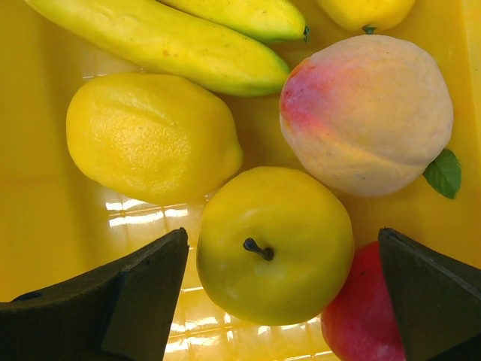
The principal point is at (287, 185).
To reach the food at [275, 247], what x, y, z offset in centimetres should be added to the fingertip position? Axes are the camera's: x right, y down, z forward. (-0.3, 0.1, -0.8)
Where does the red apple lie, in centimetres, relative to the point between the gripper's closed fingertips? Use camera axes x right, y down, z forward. (3.4, 3.7, -0.5)
